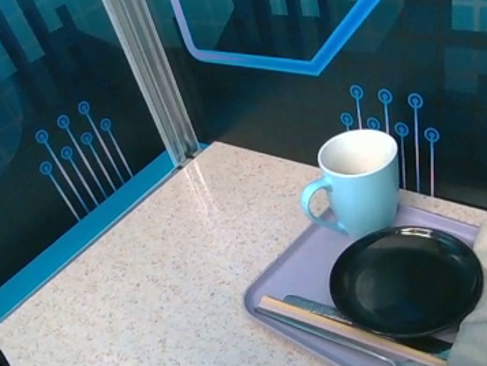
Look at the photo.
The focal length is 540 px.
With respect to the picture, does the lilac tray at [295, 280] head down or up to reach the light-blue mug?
up
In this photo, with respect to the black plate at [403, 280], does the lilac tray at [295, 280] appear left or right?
left
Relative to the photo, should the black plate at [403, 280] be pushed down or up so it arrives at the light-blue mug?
up
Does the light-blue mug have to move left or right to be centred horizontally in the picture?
left
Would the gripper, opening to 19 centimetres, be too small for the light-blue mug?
no
